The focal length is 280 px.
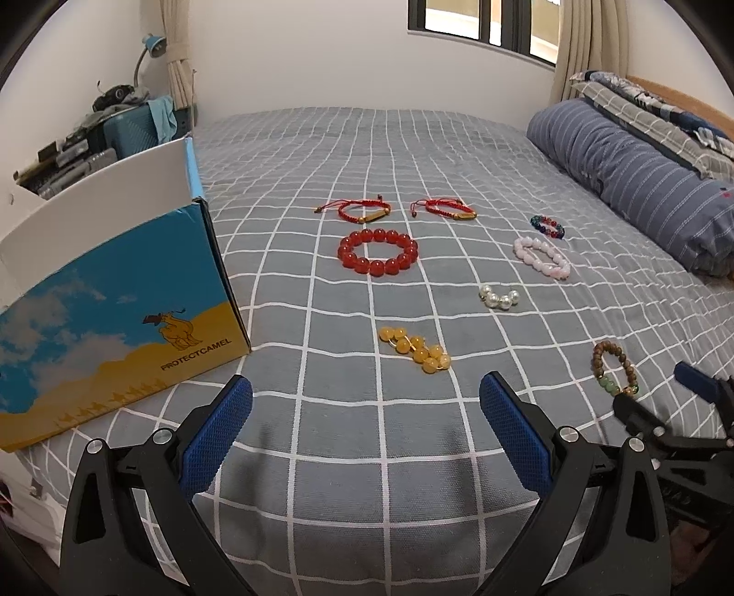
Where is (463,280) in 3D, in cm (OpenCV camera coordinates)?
(8.9, -1.8, 24.4)

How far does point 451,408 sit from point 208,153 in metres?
0.955

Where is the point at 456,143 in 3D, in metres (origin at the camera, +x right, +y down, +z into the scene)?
(0.300, -0.515, 0.785)

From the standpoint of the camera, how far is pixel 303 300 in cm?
22.2

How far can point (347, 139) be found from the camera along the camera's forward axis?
2.439ft

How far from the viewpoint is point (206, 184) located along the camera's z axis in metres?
0.473

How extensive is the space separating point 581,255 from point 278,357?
0.392 meters

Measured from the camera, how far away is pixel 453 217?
0.335 m

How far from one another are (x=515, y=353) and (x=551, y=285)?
11.6cm

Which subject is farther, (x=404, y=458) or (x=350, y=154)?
(x=350, y=154)

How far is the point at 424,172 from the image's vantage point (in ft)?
1.695

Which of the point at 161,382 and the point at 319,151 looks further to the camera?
the point at 319,151

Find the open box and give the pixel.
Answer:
(119, 294)

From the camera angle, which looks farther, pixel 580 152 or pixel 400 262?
pixel 580 152

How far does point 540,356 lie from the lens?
0.183 meters

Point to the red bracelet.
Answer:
[377,251]

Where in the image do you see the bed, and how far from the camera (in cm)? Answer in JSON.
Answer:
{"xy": [367, 138], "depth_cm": 75.6}

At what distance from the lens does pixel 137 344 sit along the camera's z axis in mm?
125

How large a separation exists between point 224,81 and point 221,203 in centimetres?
106.9

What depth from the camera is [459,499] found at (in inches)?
4.49
